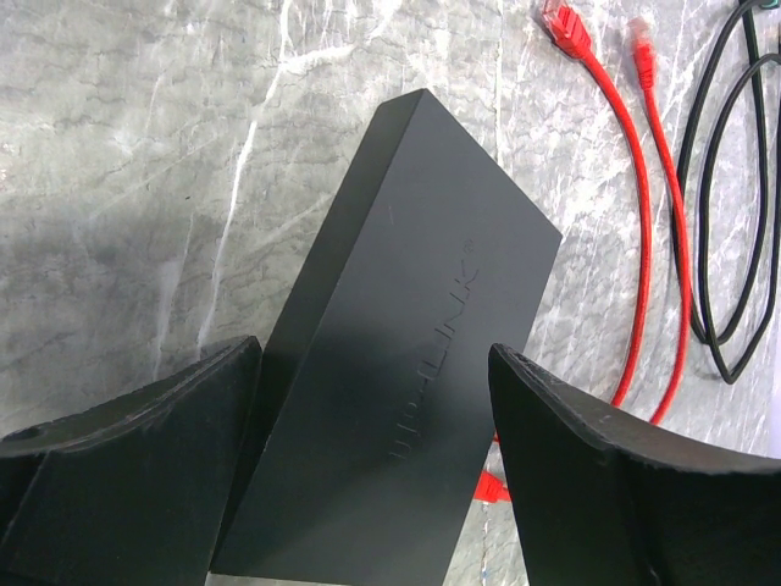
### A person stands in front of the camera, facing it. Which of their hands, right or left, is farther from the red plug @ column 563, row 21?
right

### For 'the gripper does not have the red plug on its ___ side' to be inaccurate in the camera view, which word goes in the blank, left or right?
right

